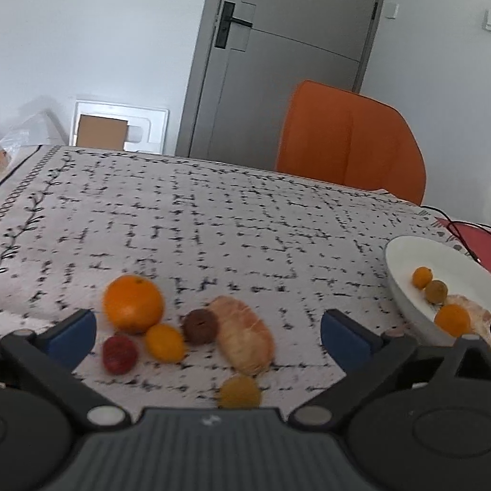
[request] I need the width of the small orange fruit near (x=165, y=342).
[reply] 0.030 m.
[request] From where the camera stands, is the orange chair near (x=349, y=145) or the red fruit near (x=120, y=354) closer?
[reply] The red fruit.
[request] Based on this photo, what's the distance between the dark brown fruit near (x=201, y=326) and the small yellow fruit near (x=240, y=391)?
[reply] 0.058 m.
